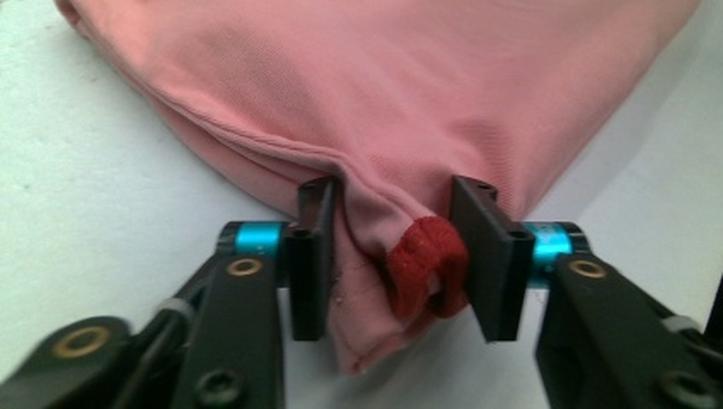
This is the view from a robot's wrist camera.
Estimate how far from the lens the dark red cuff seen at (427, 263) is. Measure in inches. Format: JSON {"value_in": 2.8}
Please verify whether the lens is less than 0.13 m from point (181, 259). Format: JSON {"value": true}
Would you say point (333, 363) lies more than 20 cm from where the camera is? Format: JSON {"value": false}
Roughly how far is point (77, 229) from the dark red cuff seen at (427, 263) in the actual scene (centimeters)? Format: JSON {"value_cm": 9.7}
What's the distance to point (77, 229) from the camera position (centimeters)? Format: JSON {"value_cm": 10.2}
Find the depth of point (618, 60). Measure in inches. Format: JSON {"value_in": 5.6}
